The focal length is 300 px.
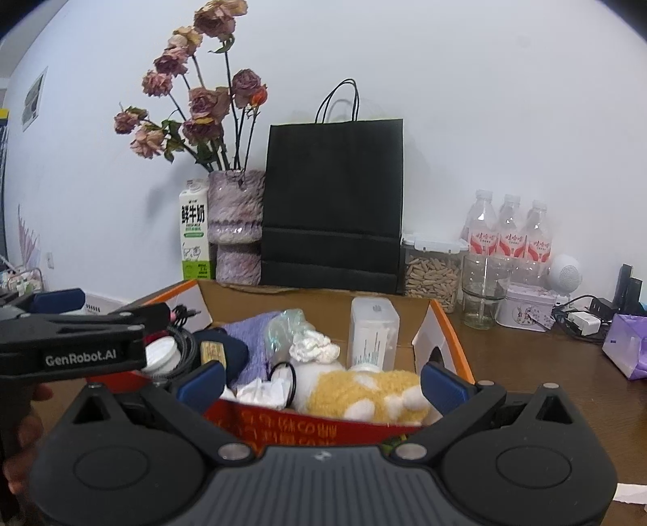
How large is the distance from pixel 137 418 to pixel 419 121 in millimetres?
628

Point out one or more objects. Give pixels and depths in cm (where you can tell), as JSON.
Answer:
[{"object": "black hair tie", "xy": [283, 378]}, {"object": "cardboard box", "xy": [445, 324], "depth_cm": 28.3}, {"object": "crinkled clear wrapper", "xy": [288, 324]}, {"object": "yellow-and-white plush toy", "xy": [363, 395], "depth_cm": 20.1}]

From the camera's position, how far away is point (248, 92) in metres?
0.42

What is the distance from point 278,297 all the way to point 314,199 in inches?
8.33

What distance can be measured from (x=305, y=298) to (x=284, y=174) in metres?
0.26

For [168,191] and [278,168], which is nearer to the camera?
[278,168]

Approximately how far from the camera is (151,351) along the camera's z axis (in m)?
0.23

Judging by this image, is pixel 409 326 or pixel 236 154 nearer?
pixel 409 326

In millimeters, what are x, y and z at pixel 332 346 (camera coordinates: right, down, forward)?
(7, 46, 253)

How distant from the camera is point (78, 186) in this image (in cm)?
85.7

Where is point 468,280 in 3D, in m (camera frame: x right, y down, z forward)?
(0.243, -0.020, 0.465)

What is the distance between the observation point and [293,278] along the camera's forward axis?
0.56 meters

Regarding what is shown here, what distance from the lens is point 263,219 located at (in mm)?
549

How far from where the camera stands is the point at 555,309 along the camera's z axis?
45.1 centimetres

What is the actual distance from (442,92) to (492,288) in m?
0.40

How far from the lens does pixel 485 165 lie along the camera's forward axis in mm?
497

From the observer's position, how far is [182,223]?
614 mm

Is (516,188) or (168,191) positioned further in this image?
(168,191)
